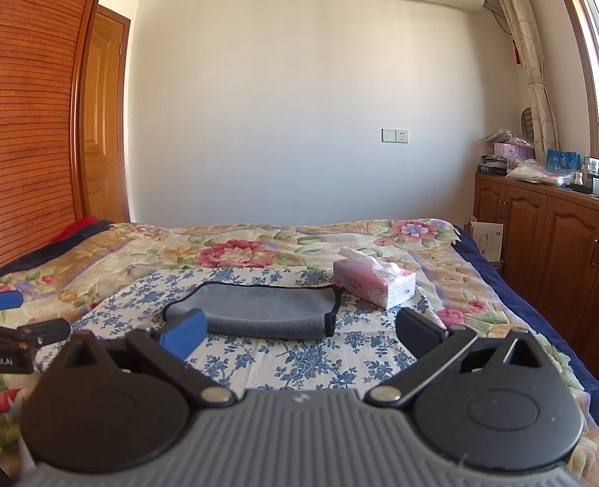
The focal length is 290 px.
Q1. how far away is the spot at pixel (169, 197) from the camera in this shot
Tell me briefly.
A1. It's 1.93m away.

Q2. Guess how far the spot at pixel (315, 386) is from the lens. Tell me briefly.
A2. 0.33m from the camera.

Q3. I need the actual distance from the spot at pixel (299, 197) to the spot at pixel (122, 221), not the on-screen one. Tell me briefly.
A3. My estimate is 1.35m.

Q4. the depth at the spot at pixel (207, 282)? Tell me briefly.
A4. Roughly 0.61m.

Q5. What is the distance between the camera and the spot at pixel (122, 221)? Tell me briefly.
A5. Its depth is about 1.87m.

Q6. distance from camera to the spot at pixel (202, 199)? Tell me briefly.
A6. I'd estimate 1.90m.

